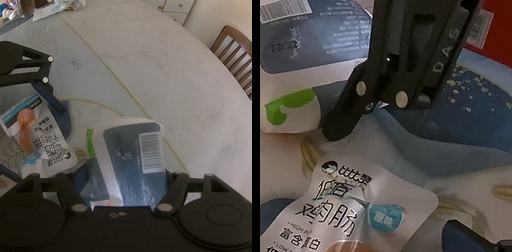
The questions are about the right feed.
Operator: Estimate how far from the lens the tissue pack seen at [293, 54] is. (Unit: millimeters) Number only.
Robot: 158
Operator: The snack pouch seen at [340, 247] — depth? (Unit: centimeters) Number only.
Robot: 13
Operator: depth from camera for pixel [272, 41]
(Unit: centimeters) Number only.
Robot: 15
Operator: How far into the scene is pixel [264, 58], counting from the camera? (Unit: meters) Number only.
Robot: 0.15
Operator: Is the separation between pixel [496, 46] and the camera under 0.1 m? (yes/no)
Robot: no
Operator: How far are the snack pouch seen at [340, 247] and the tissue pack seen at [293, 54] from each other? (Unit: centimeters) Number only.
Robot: 10
